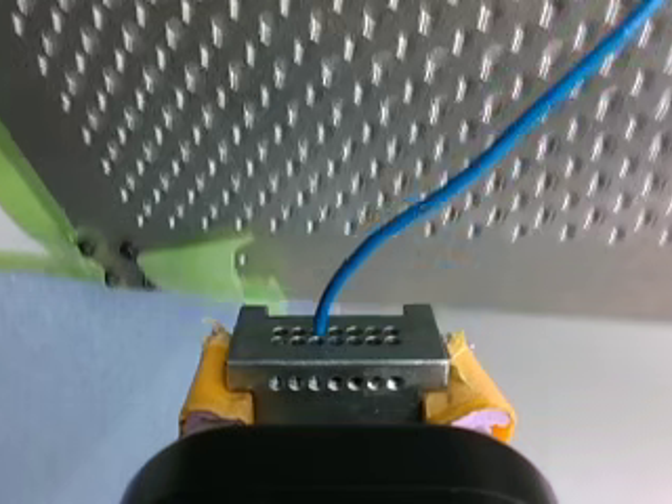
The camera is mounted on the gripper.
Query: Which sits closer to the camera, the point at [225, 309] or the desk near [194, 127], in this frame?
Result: The desk near [194, 127] is closer to the camera.
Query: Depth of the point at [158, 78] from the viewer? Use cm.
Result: Approximately 27.5 cm.
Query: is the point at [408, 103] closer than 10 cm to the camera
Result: no
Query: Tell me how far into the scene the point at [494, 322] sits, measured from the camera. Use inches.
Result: Close to 14.6 in.
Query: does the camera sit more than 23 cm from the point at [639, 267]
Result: yes
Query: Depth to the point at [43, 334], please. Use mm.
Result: About 496 mm from the camera.
